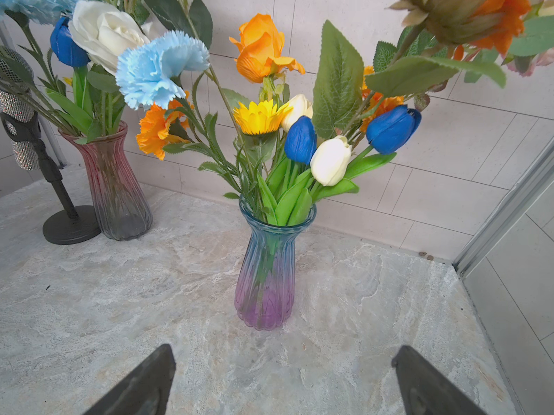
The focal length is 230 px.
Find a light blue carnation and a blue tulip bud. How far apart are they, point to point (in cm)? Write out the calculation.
Light blue carnation: at (157, 61), depth ≈ 16.9 cm
Blue tulip bud: at (392, 128), depth ≈ 19.9 cm
Offset across the image ≈ 18.6 cm
Depth offset = 19.9 − 16.9 = 3.0 cm
Total distance = √(offset across the image² + depth offset²) = √(18.6² + 3.0²) = 18.8 cm
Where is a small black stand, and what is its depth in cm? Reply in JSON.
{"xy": [71, 227], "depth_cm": 50.1}
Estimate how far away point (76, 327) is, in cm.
36.9
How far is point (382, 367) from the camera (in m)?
0.382
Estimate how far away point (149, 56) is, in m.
0.170
